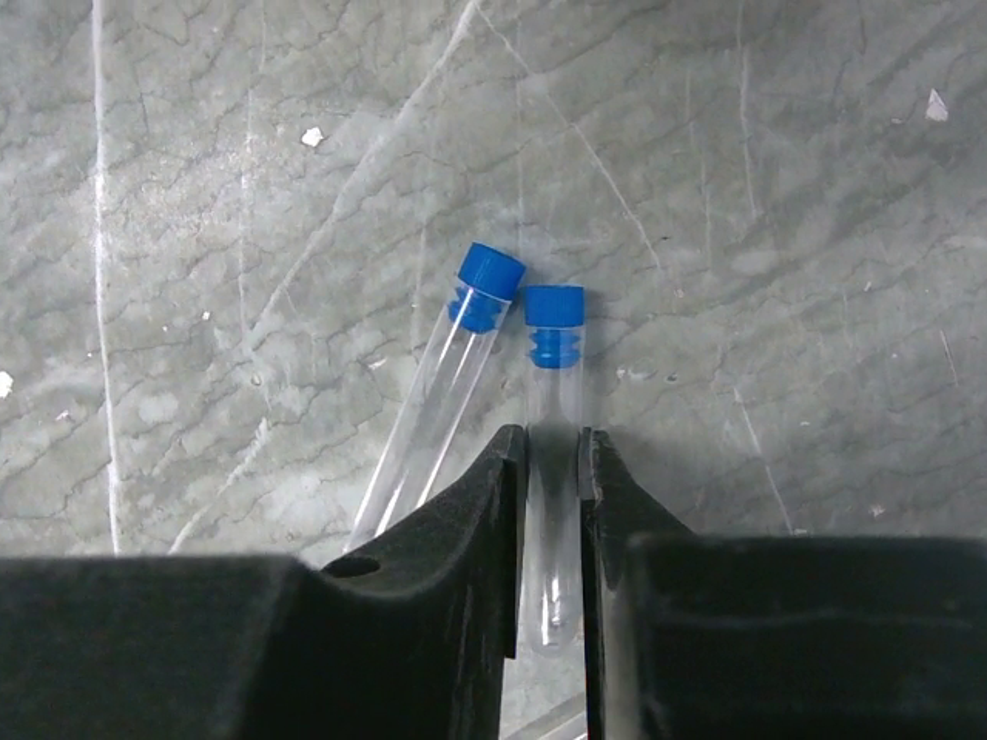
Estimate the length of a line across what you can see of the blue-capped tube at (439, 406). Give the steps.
Real span ≈ 1.3 cm
Edges: (408, 394), (461, 416)
Apparent span = √((461 − 408)² + (416 − 394)²) = 57 px
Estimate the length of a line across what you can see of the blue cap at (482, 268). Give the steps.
Real span ≈ 1.3 cm
Edges: (462, 260), (518, 283)
Apparent span = √((518 − 462)² + (283 − 260)²) = 61 px
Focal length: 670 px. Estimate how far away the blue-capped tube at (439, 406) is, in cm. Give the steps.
Depth = focal length × real span / apparent span = 670 × 1.3 / 57 = 15.3 cm
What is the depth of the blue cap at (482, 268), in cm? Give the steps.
Depth = focal length × real span / apparent span = 670 × 1.3 / 61 = 14.3 cm
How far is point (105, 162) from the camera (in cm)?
14.9
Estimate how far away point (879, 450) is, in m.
0.150
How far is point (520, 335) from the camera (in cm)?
15.0
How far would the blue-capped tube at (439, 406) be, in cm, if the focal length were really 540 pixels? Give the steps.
Depth = focal length × real span / apparent span = 540 × 1.3 / 57 = 12.3 cm
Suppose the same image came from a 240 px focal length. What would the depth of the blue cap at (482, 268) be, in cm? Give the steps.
Depth = focal length × real span / apparent span = 240 × 1.3 / 61 = 5.1 cm
